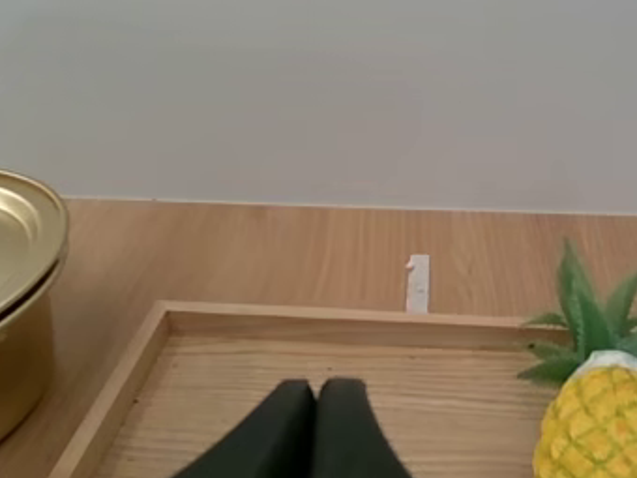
Q: Tell me the distance from the viewpoint to the yellow toy pineapple @ (621, 463). Give it in inches. Answer in JSON.
A: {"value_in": 8.4}
Q: How far back from the lens is the wooden tray @ (435, 388)? Give it in inches. Answer in JSON.
A: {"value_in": 12.9}
Q: Where along the depth axis is the spot at (109, 109), counting from the camera? Give it in inches. Answer in JSON.
A: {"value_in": 19.3}
Q: Is the spot at (87, 160) more than 10in from where the picture was taken? Answer in JSON.
A: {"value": true}
Q: What distance separates the spot at (504, 445) from the camera? Give it in inches. Answer in JSON.
A: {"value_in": 11.7}
Q: What's the camera depth reading for the spot at (319, 197)? Give it in inches. Answer in JSON.
A: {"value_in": 19.7}
Q: Report the depth difference of the spot at (478, 107) with respect to the spot at (83, 448). Give it in inches. Answer in JSON.
A: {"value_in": 6.1}
